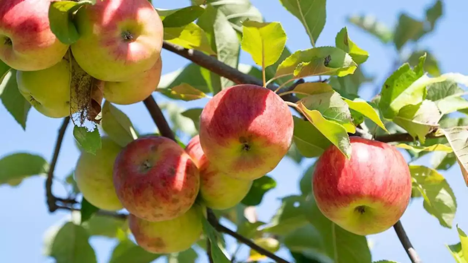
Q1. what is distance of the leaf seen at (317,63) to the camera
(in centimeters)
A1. Roughly 62.6 centimeters.

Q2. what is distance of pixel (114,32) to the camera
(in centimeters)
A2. Roughly 58.3 centimeters.

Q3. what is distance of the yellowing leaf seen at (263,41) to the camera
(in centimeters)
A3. Roughly 63.1 centimeters.

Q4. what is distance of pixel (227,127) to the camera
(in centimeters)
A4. Roughly 60.0 centimeters.

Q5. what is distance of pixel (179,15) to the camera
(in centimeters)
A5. Roughly 64.7 centimeters.

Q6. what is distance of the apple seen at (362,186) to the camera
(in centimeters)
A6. Roughly 62.8 centimeters.

